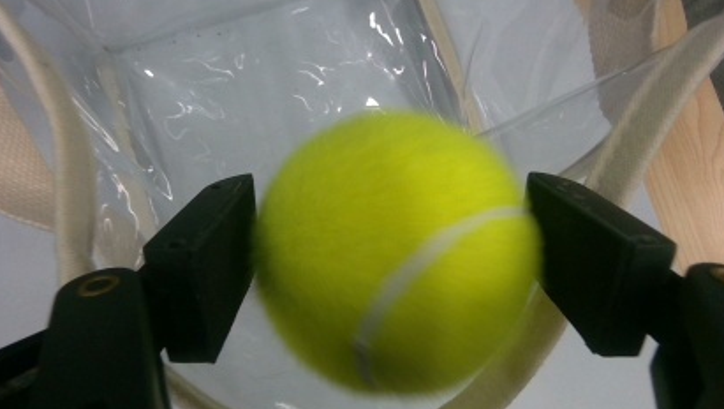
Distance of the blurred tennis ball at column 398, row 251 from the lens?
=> The depth is 8.1 centimetres.
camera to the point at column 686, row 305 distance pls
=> Looks like 6.5 centimetres.
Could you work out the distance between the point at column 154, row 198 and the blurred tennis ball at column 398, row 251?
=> It comes to 25.1 centimetres.
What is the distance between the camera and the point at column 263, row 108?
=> I'd estimate 28.6 centimetres.
